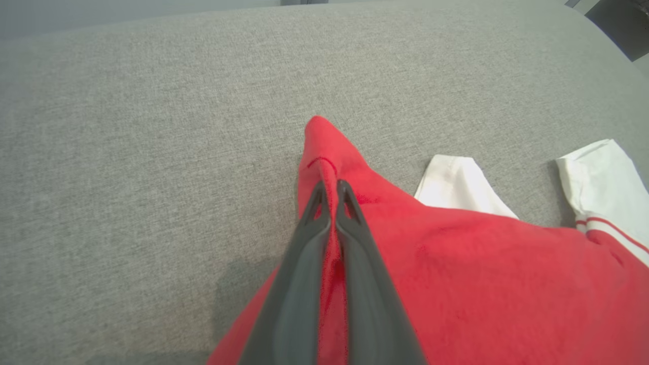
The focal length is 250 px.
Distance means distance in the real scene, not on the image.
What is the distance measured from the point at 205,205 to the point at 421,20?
0.883 feet

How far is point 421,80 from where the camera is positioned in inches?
8.11

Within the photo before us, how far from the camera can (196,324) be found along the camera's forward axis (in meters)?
0.11

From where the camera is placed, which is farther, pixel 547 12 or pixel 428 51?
pixel 547 12

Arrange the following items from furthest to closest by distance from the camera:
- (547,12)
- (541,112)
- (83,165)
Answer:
(547,12)
(541,112)
(83,165)

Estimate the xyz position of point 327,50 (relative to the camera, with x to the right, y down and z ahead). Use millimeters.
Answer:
(3, -102, 204)

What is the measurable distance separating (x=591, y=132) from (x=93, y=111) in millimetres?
411

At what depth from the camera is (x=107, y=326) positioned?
0.347ft

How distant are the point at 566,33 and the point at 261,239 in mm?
457

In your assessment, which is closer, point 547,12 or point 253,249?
point 253,249

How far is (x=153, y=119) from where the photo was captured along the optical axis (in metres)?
0.15

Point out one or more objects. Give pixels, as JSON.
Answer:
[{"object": "red garment", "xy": [481, 263]}]

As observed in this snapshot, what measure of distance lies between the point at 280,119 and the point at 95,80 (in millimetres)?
121

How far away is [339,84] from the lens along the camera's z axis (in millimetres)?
187

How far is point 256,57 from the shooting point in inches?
7.36

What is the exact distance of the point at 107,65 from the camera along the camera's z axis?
0.16 meters

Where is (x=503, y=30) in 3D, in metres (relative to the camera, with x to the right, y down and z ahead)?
(0.204, -0.163, 0.274)

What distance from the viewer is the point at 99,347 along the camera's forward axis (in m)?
0.10
